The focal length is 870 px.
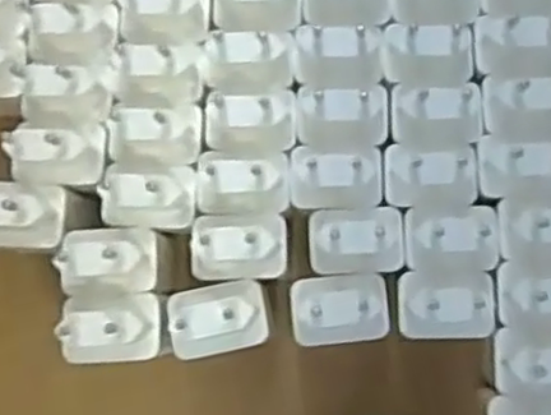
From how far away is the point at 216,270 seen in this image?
374 millimetres

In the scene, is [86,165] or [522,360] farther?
[86,165]

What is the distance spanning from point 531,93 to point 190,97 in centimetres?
14.6

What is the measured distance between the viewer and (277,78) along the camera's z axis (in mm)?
380

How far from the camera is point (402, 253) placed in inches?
14.48

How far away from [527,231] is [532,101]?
0.054 metres

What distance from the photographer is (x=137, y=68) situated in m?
0.366

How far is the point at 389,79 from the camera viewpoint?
1.240 feet

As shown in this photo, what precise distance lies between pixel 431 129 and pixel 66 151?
0.154 meters

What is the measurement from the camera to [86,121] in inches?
15.14

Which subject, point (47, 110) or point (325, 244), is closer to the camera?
point (325, 244)

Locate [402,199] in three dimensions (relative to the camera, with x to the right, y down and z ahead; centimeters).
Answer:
(5.4, -0.3, 37.1)

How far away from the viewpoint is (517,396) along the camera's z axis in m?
0.359

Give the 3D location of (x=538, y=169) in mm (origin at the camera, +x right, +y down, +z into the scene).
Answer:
(108, -15, 350)

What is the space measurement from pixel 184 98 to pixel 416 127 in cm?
10.2

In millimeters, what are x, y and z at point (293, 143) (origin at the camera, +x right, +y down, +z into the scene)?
(8, -28, 378)

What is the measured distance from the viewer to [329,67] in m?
0.380

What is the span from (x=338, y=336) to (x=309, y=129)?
0.289 ft

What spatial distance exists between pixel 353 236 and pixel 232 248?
0.048 meters

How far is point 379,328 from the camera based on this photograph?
365 mm
